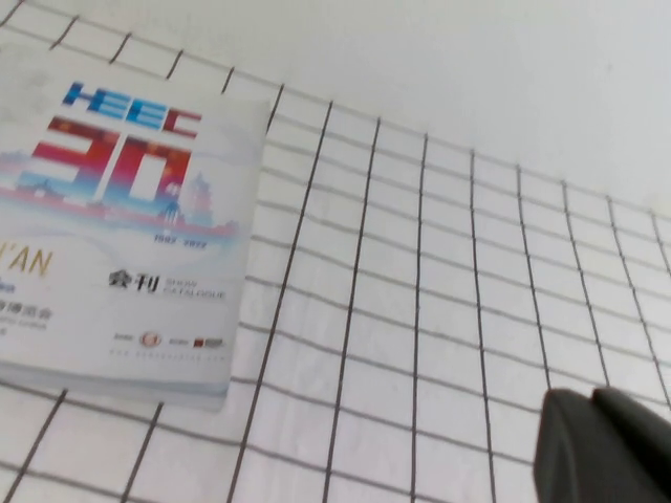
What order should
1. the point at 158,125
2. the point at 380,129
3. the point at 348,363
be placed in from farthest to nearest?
1. the point at 380,129
2. the point at 158,125
3. the point at 348,363

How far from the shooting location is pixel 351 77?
60.3 centimetres

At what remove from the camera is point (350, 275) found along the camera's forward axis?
1.529 feet

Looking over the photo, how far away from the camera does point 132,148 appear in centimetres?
47.1

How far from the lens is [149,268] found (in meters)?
0.397

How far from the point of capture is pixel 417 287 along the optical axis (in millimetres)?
481

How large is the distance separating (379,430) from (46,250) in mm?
226

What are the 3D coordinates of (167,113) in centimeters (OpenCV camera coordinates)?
(-13.4, -12.2, 51.5)

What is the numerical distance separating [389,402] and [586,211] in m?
0.353

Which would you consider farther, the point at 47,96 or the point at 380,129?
the point at 380,129

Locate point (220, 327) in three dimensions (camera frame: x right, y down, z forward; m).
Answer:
(-0.069, 0.038, 0.386)

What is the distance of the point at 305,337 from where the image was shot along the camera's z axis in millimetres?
412

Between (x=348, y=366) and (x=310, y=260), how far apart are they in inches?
3.62

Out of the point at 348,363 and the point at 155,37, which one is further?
the point at 155,37

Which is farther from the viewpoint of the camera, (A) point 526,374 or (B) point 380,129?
(B) point 380,129

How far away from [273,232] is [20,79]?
22.4cm

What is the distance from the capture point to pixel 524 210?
603mm

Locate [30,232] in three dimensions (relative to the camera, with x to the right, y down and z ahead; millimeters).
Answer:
(-183, -20, 388)

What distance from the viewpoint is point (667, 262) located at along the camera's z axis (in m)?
0.626

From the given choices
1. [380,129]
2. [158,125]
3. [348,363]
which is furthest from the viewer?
[380,129]

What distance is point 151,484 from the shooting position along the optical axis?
0.316 m

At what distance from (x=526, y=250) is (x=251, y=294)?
266 millimetres

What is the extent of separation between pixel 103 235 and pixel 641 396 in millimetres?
402
